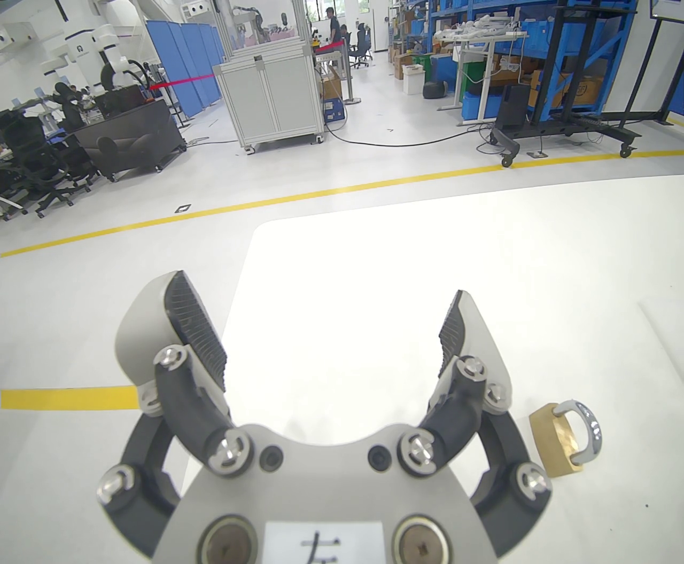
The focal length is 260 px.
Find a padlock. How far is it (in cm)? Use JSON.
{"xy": [554, 437], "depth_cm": 18.2}
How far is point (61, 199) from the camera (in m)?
3.057
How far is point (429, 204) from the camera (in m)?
0.428
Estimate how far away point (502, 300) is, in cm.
28.2
